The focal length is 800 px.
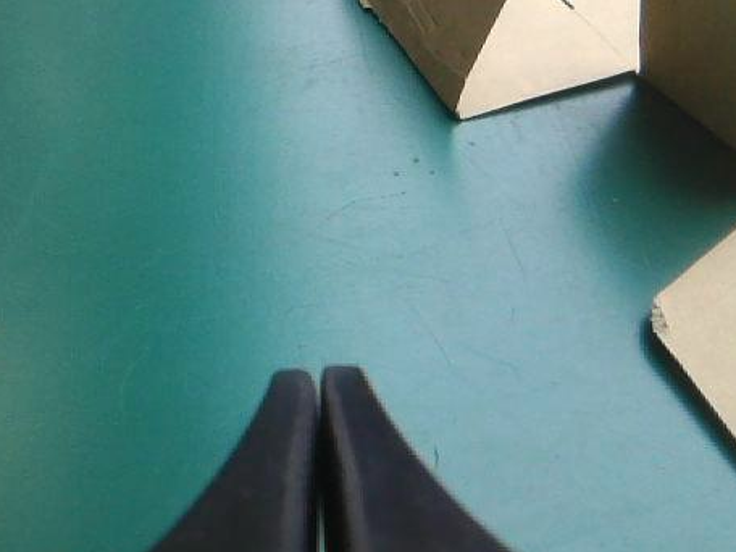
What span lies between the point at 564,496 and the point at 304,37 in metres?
0.279

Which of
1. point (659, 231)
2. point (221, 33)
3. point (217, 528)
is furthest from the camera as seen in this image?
point (221, 33)

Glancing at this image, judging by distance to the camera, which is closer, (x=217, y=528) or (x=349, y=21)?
(x=217, y=528)

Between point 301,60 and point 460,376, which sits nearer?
point 460,376

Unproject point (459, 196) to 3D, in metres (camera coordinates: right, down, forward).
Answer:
(0.041, -0.036, 0.365)

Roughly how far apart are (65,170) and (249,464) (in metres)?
0.316

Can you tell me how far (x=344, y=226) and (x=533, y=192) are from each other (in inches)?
3.46

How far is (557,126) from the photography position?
395mm

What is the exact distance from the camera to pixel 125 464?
280 millimetres

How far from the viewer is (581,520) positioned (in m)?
0.275

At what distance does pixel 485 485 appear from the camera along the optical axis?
0.281 meters

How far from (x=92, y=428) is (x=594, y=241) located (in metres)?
0.217

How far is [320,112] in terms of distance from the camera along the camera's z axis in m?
0.398

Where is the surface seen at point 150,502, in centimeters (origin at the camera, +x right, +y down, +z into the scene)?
(-7.3, 7.6, 27.2)

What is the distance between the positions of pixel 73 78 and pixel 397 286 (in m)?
0.216

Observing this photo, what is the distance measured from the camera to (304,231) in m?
0.348

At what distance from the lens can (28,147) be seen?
37.6 cm

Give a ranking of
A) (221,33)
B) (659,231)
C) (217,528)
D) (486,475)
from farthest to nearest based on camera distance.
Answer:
(221,33)
(659,231)
(486,475)
(217,528)

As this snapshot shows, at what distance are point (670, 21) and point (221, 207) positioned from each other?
0.740 ft

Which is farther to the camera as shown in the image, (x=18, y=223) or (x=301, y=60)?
(x=301, y=60)

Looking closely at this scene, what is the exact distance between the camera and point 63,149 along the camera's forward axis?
1.234 feet

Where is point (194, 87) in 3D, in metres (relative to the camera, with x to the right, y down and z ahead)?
(-0.091, -0.099, 0.407)

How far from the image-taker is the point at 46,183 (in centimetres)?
36.2
